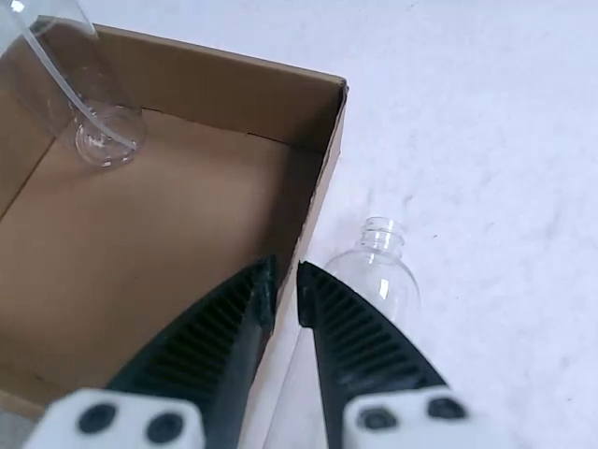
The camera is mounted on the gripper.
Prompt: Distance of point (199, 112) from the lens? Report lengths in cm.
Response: 23.6 cm.

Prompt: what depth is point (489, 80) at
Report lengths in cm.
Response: 28.1 cm.

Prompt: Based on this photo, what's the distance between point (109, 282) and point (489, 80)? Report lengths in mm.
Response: 259 mm.

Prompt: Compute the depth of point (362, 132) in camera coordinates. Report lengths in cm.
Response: 25.8 cm.

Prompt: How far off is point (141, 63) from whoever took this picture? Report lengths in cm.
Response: 22.2 cm.

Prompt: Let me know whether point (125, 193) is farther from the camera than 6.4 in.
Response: Yes.

